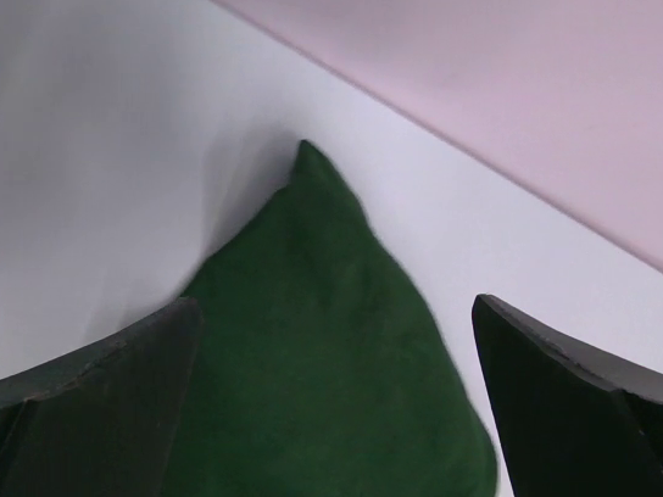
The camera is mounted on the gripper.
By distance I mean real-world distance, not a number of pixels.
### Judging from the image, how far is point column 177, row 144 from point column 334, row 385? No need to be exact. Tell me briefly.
Roughly 5 inches.

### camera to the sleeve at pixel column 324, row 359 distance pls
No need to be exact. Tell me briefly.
Roughly 9 inches from the viewpoint.

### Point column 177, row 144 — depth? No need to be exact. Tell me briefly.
I'd say 8 inches.

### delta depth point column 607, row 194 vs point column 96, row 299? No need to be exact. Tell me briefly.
Just about 3 inches.

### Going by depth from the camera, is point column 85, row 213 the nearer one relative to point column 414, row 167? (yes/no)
yes

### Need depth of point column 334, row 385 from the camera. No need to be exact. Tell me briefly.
Roughly 9 inches.

